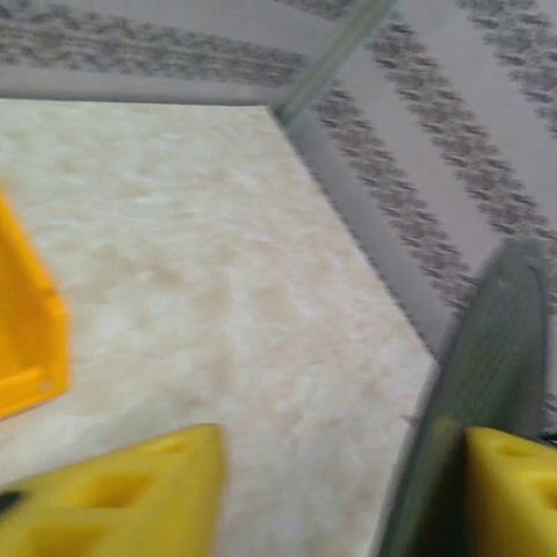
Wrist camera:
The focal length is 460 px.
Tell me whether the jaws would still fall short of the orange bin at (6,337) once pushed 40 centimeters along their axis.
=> No
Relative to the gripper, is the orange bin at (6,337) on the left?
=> Yes
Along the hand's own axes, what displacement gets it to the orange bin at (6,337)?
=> 24.6 centimeters to the left, 11.2 centimeters down, 21.2 centimeters forward
